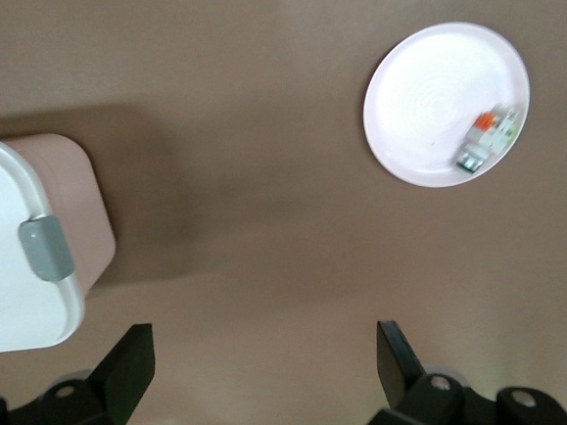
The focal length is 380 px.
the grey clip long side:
6.7 cm
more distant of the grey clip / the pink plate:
The pink plate
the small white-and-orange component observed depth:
42.2 cm
